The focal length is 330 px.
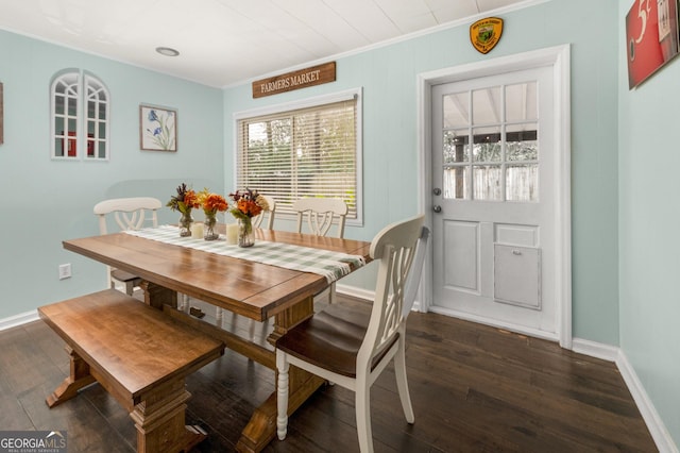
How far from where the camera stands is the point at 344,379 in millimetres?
1224

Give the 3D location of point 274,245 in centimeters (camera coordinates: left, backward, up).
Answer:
(39, -197, -11)

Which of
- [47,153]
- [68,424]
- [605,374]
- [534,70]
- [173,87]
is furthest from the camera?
[173,87]

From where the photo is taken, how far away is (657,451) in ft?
4.46

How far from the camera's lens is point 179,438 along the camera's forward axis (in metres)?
1.33

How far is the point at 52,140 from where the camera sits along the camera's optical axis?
2754 millimetres

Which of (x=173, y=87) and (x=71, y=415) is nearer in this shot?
(x=71, y=415)

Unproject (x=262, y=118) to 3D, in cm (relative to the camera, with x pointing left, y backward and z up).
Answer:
(89, -381, 125)

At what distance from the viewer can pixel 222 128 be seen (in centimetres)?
416

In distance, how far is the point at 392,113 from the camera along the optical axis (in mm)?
2848

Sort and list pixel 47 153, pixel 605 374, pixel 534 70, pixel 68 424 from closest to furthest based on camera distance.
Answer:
1. pixel 68 424
2. pixel 605 374
3. pixel 534 70
4. pixel 47 153

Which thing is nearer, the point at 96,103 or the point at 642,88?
the point at 642,88

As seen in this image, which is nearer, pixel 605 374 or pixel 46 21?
pixel 605 374

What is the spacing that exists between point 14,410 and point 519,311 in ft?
10.1

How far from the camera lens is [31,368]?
199 cm

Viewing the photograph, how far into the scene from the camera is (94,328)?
1503 mm

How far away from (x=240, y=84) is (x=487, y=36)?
9.06 ft

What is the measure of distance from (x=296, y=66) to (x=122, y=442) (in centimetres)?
330

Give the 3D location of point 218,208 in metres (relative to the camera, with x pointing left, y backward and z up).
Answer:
(0.74, -2.01, 0.11)

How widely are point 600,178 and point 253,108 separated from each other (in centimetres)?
335

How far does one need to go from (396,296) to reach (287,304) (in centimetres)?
43

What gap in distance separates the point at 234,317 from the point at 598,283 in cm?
263

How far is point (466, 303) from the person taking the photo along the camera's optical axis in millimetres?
2691
